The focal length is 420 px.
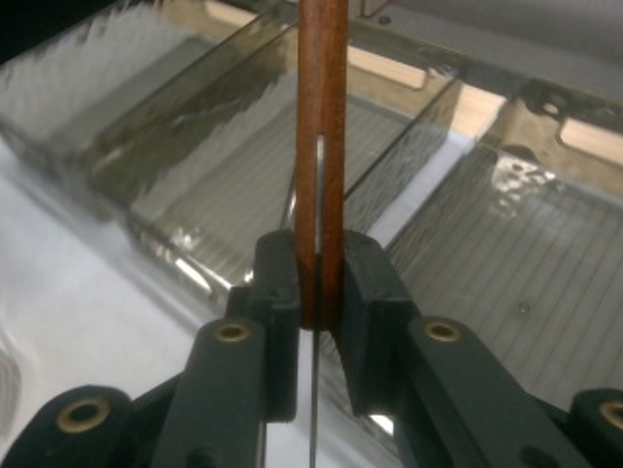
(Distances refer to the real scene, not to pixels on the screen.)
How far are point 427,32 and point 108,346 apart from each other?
46.9cm

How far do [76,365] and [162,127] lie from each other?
17.8 cm

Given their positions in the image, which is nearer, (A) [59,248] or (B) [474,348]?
(B) [474,348]

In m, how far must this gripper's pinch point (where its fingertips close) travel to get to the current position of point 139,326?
0.224

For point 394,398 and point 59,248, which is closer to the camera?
point 394,398

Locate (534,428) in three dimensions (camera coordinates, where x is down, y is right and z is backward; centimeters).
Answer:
(2.2, 2.6, -5.1)

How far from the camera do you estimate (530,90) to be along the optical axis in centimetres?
32.5

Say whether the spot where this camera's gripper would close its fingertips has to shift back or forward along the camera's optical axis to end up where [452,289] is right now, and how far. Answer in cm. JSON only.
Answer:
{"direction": "forward", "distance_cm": 19.0}

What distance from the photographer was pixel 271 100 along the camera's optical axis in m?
0.405

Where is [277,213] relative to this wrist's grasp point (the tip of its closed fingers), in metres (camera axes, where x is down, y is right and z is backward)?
(-0.023, -0.028, -0.231)

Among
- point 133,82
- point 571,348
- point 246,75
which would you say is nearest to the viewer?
point 571,348

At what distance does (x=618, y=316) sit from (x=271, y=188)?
10.22 inches

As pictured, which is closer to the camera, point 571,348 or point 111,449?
point 111,449

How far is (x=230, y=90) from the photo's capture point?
0.363 metres

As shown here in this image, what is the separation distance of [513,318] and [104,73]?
44.8 centimetres

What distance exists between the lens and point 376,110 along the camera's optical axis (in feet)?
1.350

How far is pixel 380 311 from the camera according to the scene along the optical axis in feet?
0.243

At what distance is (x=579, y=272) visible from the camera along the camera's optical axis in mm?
310

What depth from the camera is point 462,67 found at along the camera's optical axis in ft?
1.111

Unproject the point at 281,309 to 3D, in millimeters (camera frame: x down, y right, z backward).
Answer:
(13, -5, -72)

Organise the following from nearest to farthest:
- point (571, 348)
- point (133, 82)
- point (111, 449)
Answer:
point (111, 449) → point (571, 348) → point (133, 82)

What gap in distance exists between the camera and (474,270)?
0.311m

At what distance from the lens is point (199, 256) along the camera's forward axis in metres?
0.323

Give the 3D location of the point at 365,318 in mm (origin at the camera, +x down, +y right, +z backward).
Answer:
(15, 9, -75)

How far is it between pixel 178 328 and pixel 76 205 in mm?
162

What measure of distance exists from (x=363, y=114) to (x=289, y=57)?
0.092m

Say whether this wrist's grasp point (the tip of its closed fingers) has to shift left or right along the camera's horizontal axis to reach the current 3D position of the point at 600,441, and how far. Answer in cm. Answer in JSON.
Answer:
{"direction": "right", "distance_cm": 3.7}
